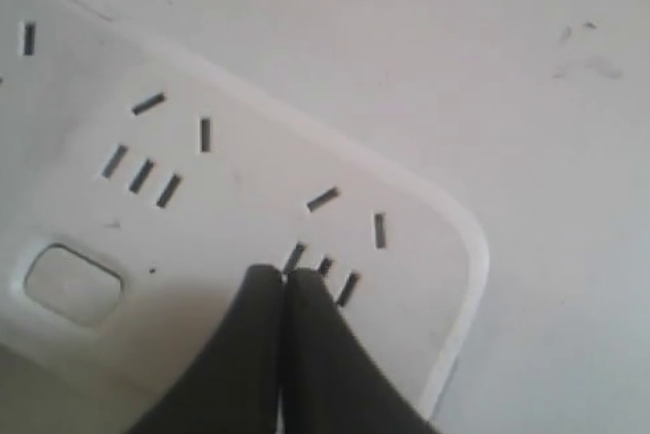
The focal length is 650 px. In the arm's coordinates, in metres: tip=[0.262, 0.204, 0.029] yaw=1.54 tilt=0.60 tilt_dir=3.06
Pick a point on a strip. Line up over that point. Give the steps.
Strip: at (132, 144)
Going straight down, the gripper lands at: (279, 347)
Error right in the image ≈ -0.032 m
Error up in the image ≈ 0.041 m
Image right, in the arm's axes = (cos(yaw), sin(yaw)) = (cos(1.54), sin(1.54)) = (0.031, 1.000)
Image up, in the arm's axes = (-sin(yaw), cos(yaw)) = (-1.000, 0.031)
Move = error right * image right + error up * image up = -0.032 * (0.031, 1.000) + 0.041 * (-1.000, 0.031) = (-0.042, -0.031) m
Target = tip + move = (0.262, 0.204) + (-0.042, -0.031) = (0.220, 0.173) m
Length of the move = sqrt((-0.042)^2 + (-0.031)^2) = 0.052 m
Lined up to begin with (within 0.02 m)? 0.052 >= 0.02, so no
